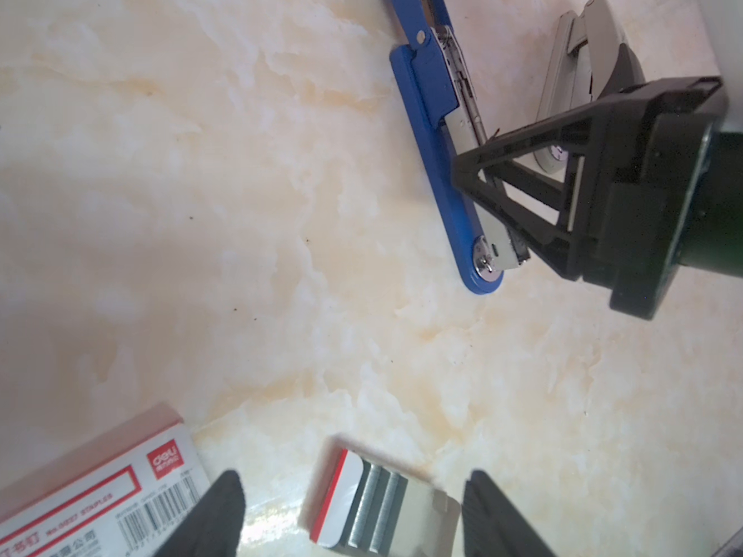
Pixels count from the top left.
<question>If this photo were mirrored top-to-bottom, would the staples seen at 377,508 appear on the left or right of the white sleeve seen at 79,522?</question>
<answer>right</answer>
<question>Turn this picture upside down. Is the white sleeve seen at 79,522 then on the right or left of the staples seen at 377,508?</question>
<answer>right</answer>
